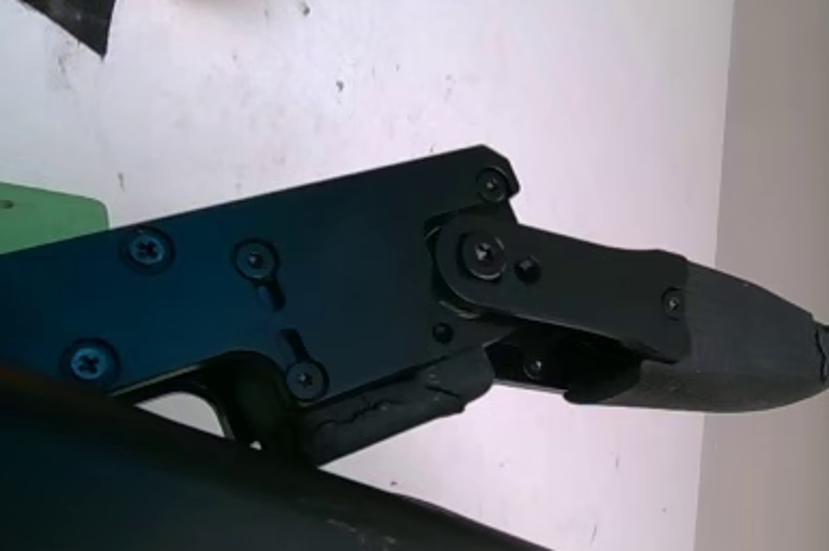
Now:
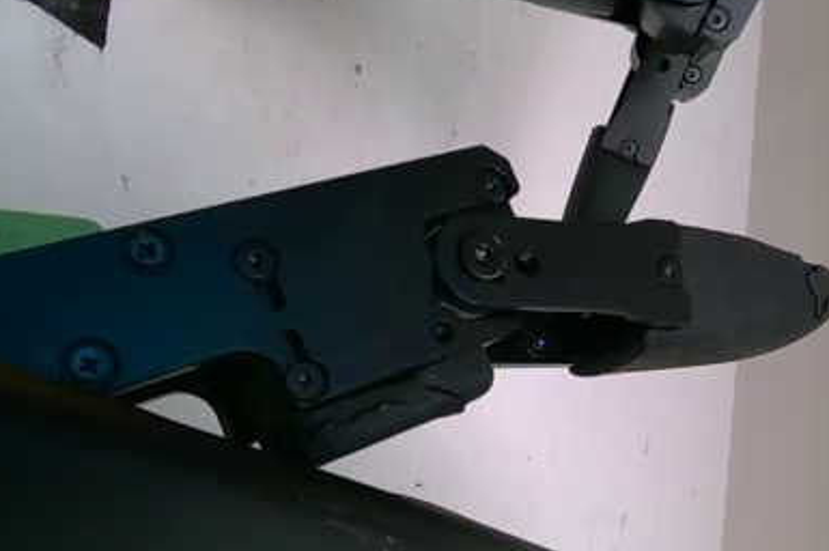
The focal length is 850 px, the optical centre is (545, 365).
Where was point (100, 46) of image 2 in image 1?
[101, 54]
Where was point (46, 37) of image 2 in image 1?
[52, 44]
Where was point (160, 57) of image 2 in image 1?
[156, 66]
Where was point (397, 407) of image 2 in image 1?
on the gripper
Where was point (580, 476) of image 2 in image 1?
[552, 486]
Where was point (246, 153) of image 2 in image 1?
[234, 159]
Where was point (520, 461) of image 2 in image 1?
[492, 467]
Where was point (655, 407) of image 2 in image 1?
[626, 423]
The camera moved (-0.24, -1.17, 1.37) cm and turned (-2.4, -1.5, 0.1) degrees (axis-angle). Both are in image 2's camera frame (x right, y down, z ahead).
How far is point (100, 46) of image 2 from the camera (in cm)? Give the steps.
In image 1: (101, 54)
Lens distortion: small
With the camera's turn undone = (101, 54) rotated by (2.4, 1.5, -0.1) degrees = (121, 18)
Parallax in y = 18 - 46 = -28 px
Pixels from centre = 18 - 365 = -347 px
Depth = (focal length · move down - pixels from centre · move ahead) / parallax = (850 · (-1.17) - (-347) · 1.37) / (-28) = (-994.5 - (-475.39)) / (-28) = -519.11 / (-28) = 18.5 cm
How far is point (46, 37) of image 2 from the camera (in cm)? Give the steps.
In image 1: (52, 44)
Lens distortion: small
With the camera's turn undone = (52, 44) rotated by (2.4, 1.5, -0.1) degrees = (73, 9)
Parallax in y = 9 - 37 = -28 px
Pixels from centre = 9 - 365 = -356 px
Depth = (focal length · move down - pixels from centre · move ahead) / parallax = (850 · (-1.17) - (-356) · 1.37) / (-28) = (-994.5 - (-487.72)) / (-28) = -506.78 / (-28) = 18.1 cm
